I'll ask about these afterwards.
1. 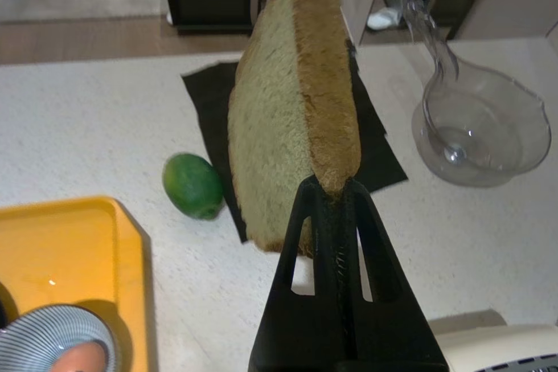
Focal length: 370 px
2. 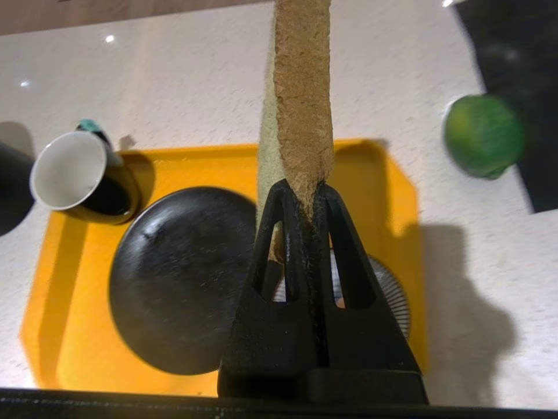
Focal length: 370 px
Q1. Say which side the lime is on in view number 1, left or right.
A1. left

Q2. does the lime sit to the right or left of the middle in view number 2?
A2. right

